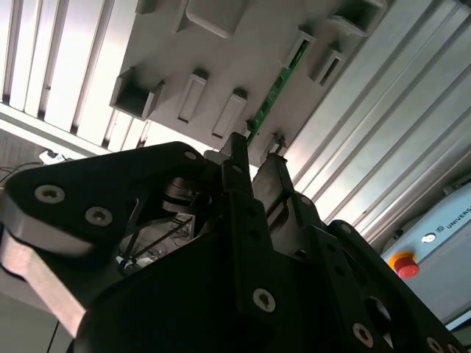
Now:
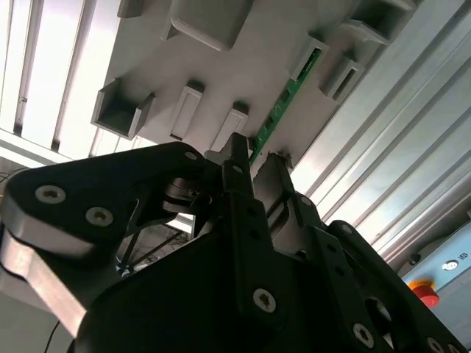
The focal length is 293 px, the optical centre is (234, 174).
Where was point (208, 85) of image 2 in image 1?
[212, 73]
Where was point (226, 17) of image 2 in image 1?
[228, 11]
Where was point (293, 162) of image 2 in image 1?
[287, 143]
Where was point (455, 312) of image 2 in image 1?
[436, 285]
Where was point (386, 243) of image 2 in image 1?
[372, 220]
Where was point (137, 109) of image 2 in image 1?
[150, 92]
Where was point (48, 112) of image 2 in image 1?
[68, 98]
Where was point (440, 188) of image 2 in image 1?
[419, 168]
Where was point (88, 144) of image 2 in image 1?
[104, 128]
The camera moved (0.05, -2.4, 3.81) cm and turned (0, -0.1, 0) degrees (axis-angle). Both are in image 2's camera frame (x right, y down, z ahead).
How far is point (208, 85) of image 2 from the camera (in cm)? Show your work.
In image 1: (212, 73)
Lens distortion: small
Corrected for the turn = (212, 73) rotated by (0, 0.1, 0) degrees = (213, 73)
Parallax in y = 73 - 85 = -12 px
Pixels from centre = 73 - 174 = -101 px
Depth = (focal length · move down - pixels from centre · move ahead) / parallax = (293 · (-2.4) - (-101) · 3.81) / (-12) = (-703.2 - (-384.81)) / (-12) = -318.39 / (-12) = 26.5 cm
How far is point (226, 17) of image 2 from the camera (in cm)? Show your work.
In image 1: (228, 11)
Lens distortion: small
Corrected for the turn = (228, 11) rotated by (0, 0.1, 0) degrees = (229, 11)
Parallax in y = 11 - 17 = -6 px, too small to triangulate
Depth ≈ 12.1 cm
